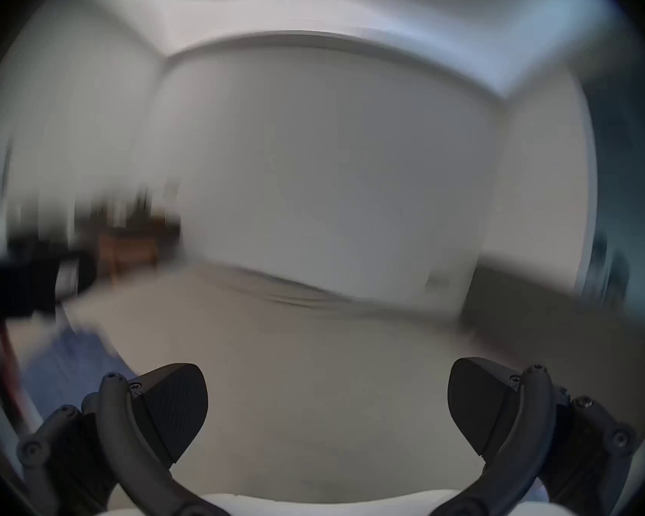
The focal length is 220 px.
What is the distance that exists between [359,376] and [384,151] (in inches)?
49.94

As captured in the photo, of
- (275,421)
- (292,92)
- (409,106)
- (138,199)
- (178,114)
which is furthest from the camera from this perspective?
(138,199)

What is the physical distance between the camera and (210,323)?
33.59 inches

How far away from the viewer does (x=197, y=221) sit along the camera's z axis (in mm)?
1561

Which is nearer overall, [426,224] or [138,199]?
[426,224]

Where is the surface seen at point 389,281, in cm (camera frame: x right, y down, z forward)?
(45.2, 16.0, 141.6)

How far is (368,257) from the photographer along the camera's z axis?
140.6 cm

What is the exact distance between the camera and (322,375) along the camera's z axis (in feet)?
2.003

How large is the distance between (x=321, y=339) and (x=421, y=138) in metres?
1.342

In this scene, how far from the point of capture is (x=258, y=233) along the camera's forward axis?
58.90 inches

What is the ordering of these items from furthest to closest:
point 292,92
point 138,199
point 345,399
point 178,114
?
point 138,199, point 178,114, point 292,92, point 345,399

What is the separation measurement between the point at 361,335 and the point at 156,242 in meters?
1.683

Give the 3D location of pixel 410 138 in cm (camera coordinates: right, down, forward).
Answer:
(57.2, -78.0, 121.2)

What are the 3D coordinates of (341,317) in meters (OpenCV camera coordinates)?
(0.090, 0.284, 1.011)

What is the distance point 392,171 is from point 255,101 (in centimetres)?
113.8

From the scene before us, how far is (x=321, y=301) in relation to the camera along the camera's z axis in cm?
118.0

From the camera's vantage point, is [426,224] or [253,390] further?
[426,224]

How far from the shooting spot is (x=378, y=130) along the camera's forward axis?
4.055 ft

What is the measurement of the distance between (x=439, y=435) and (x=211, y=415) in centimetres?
57.3

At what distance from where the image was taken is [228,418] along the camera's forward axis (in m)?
0.416

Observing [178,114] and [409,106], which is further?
[178,114]

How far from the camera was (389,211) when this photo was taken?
1330 millimetres

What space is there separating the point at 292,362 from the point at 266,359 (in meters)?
0.090
